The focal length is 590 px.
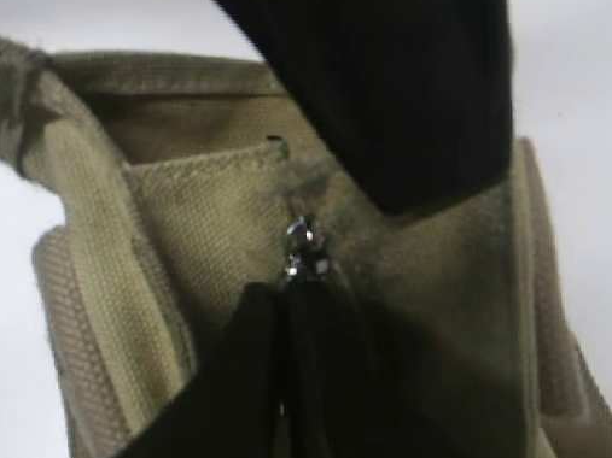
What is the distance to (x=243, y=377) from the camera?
85 millimetres

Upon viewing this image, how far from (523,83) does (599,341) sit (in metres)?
0.139

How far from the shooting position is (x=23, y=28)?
0.337 metres

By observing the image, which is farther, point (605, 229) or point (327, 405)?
point (605, 229)

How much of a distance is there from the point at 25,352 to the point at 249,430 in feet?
0.897

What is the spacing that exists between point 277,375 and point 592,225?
0.254 meters

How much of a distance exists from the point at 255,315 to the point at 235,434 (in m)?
0.033

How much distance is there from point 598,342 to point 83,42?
31.3 centimetres

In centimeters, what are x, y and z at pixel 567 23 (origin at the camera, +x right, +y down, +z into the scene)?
(14.6, -11.5, 33.5)

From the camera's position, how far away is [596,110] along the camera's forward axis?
0.322 metres

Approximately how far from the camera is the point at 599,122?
32.0cm

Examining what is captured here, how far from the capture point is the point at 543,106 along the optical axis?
323 mm

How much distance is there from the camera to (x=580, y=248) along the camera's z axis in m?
0.304

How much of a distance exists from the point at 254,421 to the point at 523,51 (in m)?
0.311

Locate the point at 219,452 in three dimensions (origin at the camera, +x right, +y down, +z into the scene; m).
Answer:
(-0.010, 0.025, 0.068)

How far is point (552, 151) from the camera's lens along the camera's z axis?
31.6cm

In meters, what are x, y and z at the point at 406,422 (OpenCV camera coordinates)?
(0.012, 0.024, 0.075)

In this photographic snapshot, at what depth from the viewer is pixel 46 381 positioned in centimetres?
30.3

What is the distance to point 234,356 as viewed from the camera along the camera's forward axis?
91 mm

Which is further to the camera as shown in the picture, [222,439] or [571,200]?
[571,200]
